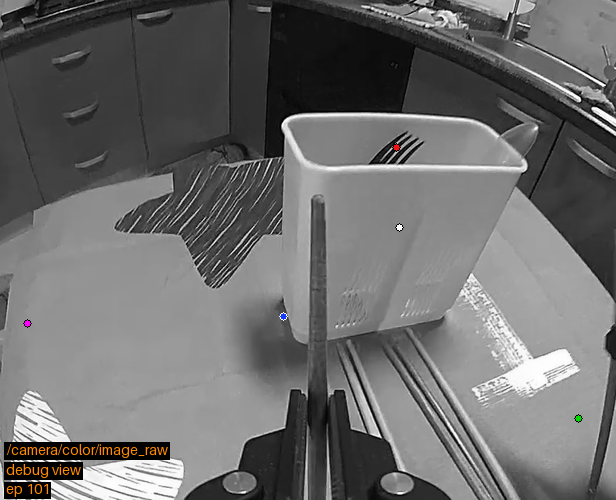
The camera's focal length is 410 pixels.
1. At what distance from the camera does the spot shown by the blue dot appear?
324 mm
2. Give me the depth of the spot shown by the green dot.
267 mm
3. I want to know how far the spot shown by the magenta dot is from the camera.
298 mm
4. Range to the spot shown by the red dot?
262 mm
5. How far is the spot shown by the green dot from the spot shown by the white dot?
231 mm
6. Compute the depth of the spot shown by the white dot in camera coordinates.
233 mm
